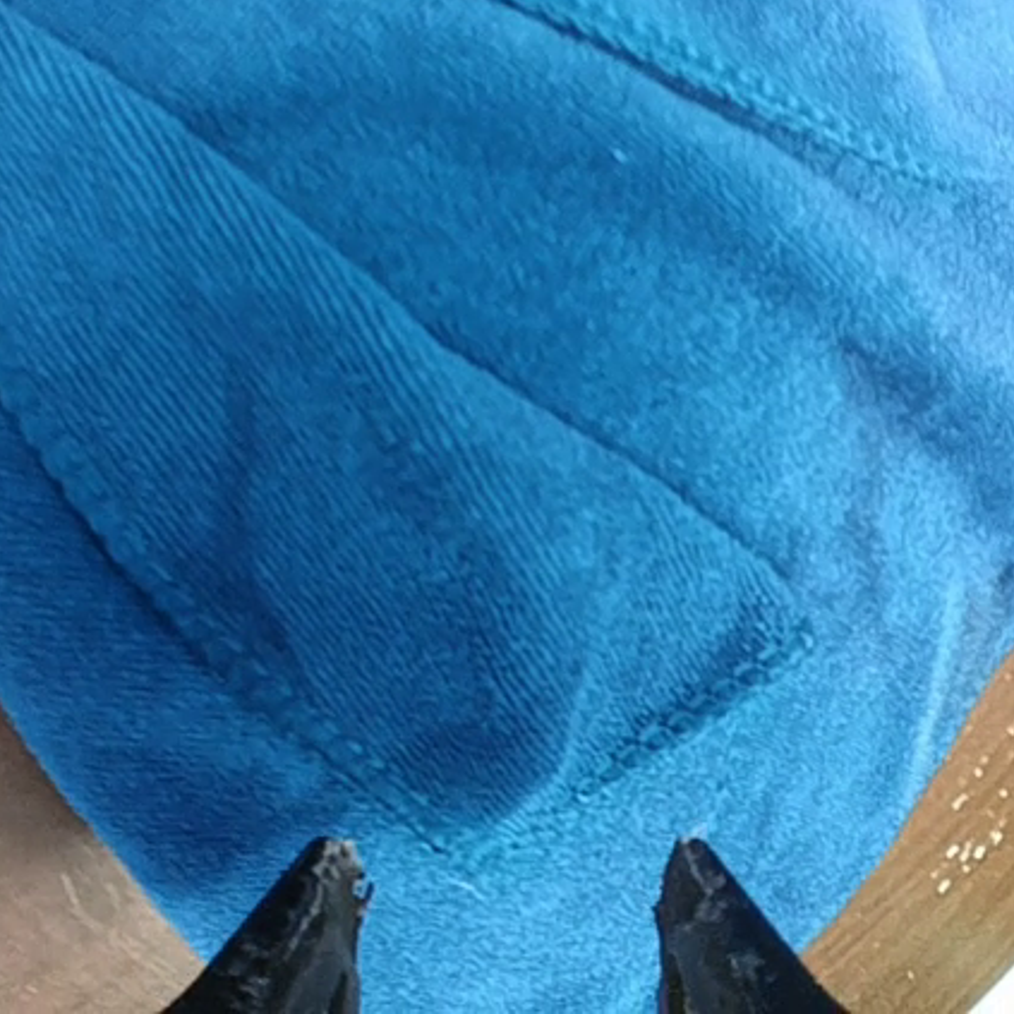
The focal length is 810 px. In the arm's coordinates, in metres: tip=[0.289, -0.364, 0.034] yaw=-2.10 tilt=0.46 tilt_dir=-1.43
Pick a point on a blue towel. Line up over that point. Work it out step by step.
Blue towel: at (490, 372)
Going straight down, the gripper lands at: (465, 819)
Offset right in the picture ≈ 0.005 m
Offset up in the picture ≈ 0.062 m
Picture right, in the arm's axes = (cos(yaw), sin(yaw)) = (cos(-2.10), sin(-2.10)) = (-0.505, -0.863)
Picture up, in the arm's axes = (-sin(yaw), cos(yaw)) = (0.863, -0.505)
Move = offset right × picture right + offset up × picture up = 0.005 × (-0.505, -0.863) + 0.062 × (0.863, -0.505) = (0.051, -0.036) m
Target = tip + move = (0.289, -0.364) + (0.051, -0.036) = (0.340, -0.400) m
Length of the move = √(0.051² + (-0.036)²) = 0.062 m
Lined up before the move (within 0.02 m)? 0.062 ≥ 0.02, so no
